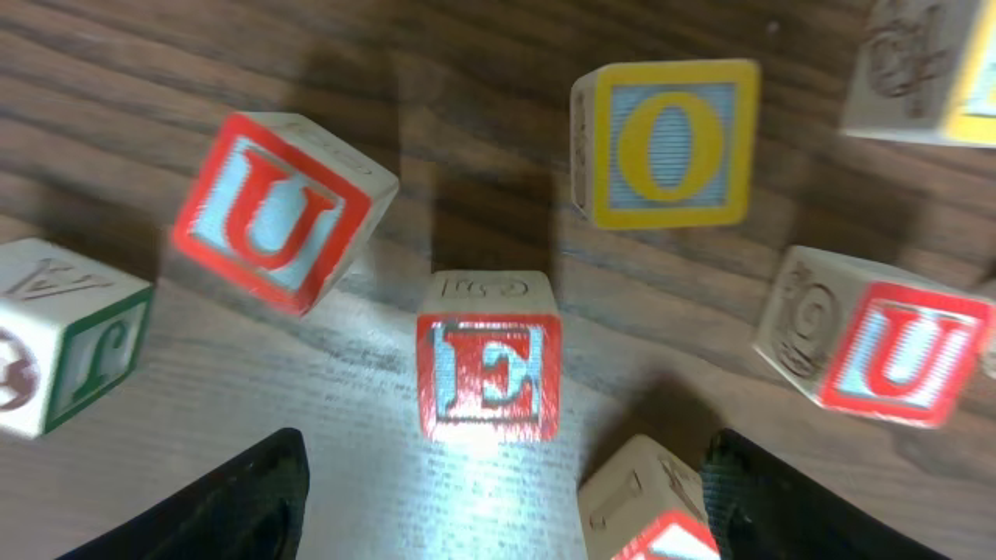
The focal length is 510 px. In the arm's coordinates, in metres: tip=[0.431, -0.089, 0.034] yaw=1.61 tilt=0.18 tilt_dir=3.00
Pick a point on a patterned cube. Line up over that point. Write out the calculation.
Patterned cube: pixel (73, 304)
Spot straight below the gripper: (495, 416)
Error right in the image ≈ -0.092 m
Error up in the image ≈ 0.022 m
Image right, in the arm's axes = (cos(yaw), sin(yaw)) = (cos(1.61), sin(1.61)) = (-0.039, 0.999)
Image up, in the arm's axes = (-sin(yaw), cos(yaw)) = (-0.999, -0.039)
Move = error right × image right + error up × image up = -0.092 × (-0.039, 0.999) + 0.022 × (-0.999, -0.039) = (-0.018, -0.093) m
Goal = tip + move = (0.431, -0.089) + (-0.018, -0.093) = (0.413, -0.182) m
Distance to move = √((-0.018)² + (-0.093)²) = 0.095 m
Lined up already (within 0.02 m)? 0.095 ≥ 0.02, so no
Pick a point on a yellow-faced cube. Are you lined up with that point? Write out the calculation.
Yellow-faced cube: pixel (662, 114)
Spot straight below the gripper: (495, 416)
Error right in the image ≈ 0.029 m
Error up in the image ≈ 0.062 m
Image right, in the arm's axes = (cos(yaw), sin(yaw)) = (cos(1.61), sin(1.61)) = (-0.039, 0.999)
Image up, in the arm's axes = (-sin(yaw), cos(yaw)) = (-0.999, -0.039)
Move = error right × image right + error up × image up = 0.029 × (-0.039, 0.999) + 0.062 × (-0.999, -0.039) = (-0.063, 0.027) m
Goal = tip + move = (0.431, -0.089) + (-0.063, 0.027) = (0.368, -0.062) m
Distance to move = √((-0.063)² + 0.027²) = 0.069 m
Lined up (within 0.02 m)? 0.069 ≥ 0.02, so no
